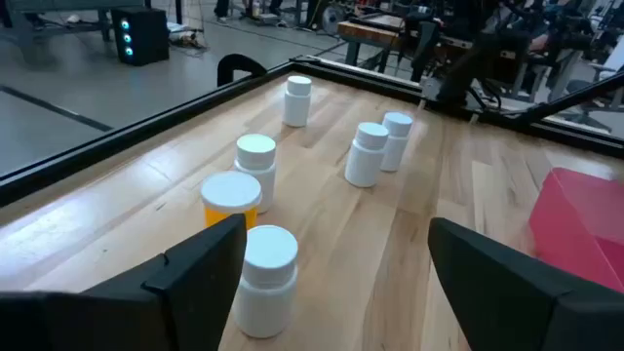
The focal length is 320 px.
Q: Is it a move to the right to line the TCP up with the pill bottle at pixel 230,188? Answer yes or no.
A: No.
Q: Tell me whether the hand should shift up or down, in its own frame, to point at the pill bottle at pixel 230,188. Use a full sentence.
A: To aim directly at the pill bottle at pixel 230,188, the end effector must shift, in its own frame, down.
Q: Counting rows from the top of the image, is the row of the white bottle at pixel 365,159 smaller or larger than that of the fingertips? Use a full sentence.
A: The row number is smaller for the white bottle at pixel 365,159.
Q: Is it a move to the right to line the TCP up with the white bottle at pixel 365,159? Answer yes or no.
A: Yes.
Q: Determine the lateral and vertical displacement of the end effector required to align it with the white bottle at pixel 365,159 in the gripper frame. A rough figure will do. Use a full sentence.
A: The sideways and vertical offset from the gripper's axis to the white bottle at pixel 365,159 is 5 centimetres right and 5 centimetres down.
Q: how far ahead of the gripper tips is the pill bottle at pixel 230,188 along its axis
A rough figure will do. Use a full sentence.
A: Measured along the approach axis, the fingertips are short of the pill bottle at pixel 230,188 by 12 centimetres.
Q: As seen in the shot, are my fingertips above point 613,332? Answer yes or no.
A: Yes.
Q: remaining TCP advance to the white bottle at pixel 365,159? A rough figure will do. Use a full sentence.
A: Ignoring sideways offset, the white bottle at pixel 365,159 is ahead of the fingertips along the approach axis by 25 centimetres.
